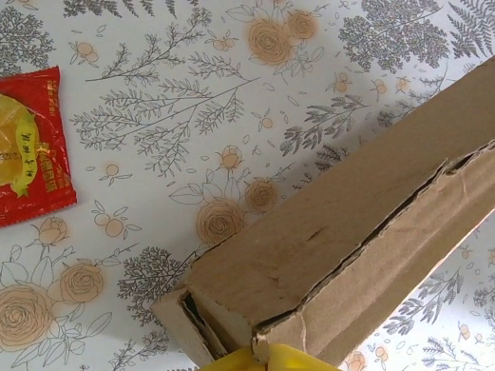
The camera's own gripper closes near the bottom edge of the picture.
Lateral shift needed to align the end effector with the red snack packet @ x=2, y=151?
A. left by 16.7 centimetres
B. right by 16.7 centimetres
A. left by 16.7 centimetres
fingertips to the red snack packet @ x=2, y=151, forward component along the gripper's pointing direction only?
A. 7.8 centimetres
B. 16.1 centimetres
B. 16.1 centimetres
